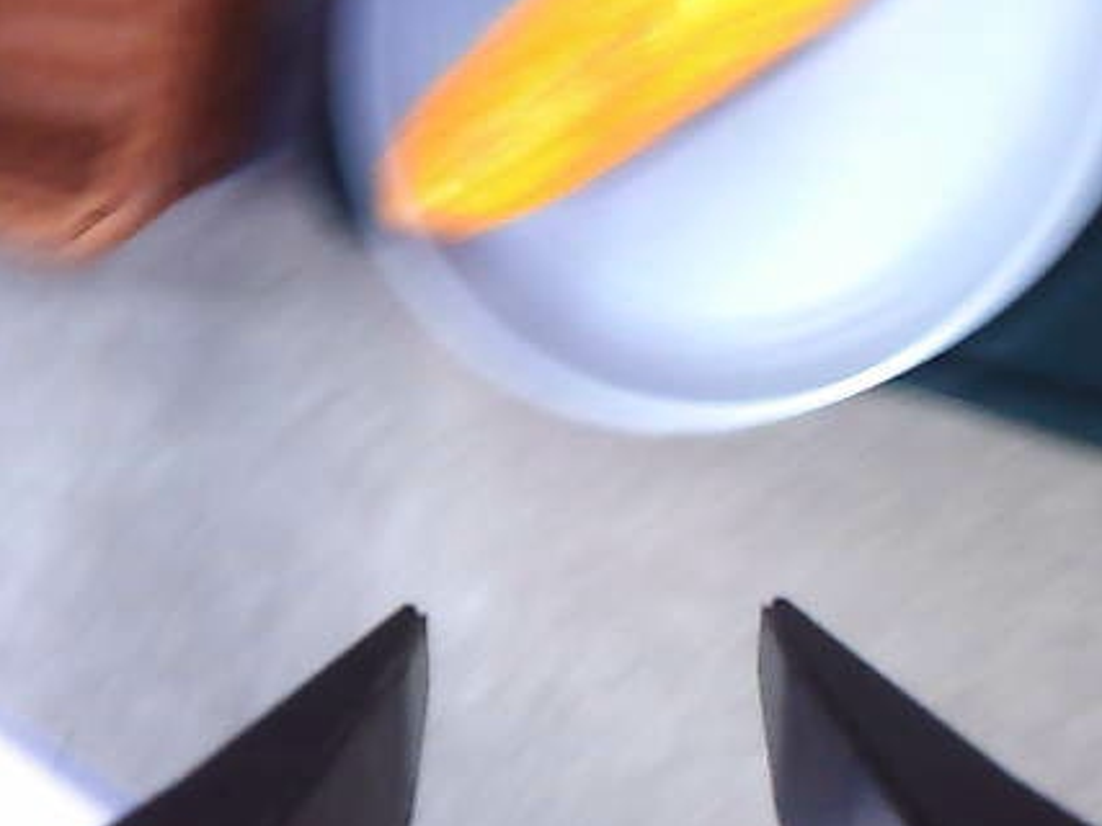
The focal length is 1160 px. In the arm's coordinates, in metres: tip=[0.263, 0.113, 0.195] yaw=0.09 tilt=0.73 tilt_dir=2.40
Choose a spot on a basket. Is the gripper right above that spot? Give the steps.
Basket: at (32, 1)
Spot straight below the gripper: (966, 587)
Error right in the picture: about -0.315 m
Error up in the picture: about 0.197 m
Picture right, in the arm's axes = (cos(yaw), sin(yaw)) = (cos(0.09), sin(0.09)) = (0.996, 0.090)
Picture up, in the arm's axes = (-sin(yaw), cos(yaw)) = (-0.090, 0.996)
Move = error right * picture right + error up * picture up = -0.315 * (0.996, 0.090) + 0.197 * (-0.090, 0.996) = (-0.331, 0.168) m
Target = tip + move = (0.263, 0.113) + (-0.331, 0.168) = (-0.068, 0.281) m
Length of the move = sqrt((-0.331)^2 + 0.168^2) = 0.371 m
Lined up (within 0.02 m)? 0.371 >= 0.02, so no
